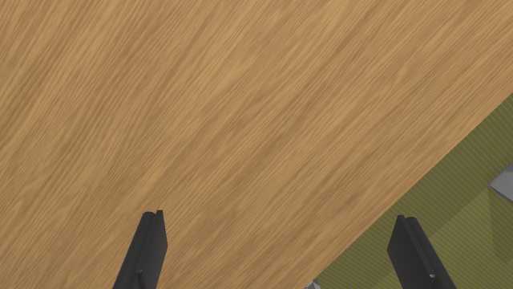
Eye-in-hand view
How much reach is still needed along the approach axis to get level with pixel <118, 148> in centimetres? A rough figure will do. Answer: 20 centimeters
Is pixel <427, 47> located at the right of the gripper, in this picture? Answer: Yes
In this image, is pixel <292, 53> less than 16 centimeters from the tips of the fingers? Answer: No
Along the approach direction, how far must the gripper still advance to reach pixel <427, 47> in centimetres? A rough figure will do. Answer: 25 centimeters
